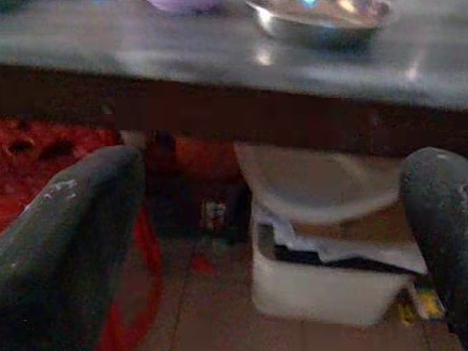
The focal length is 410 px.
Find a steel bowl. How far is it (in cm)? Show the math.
Position in the image: (310, 12)
Endpoints: (246, 1), (386, 25)
Span in the image = √((386 - 246)² + (25 - 1)²) = 142 px
True span ≈ 12.7 cm
Depth = focal length × true span / span in the image = 410 × 12.7 / 142 = 36.7 cm
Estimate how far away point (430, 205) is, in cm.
8.5
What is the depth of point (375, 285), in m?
0.84
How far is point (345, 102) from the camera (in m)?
0.31
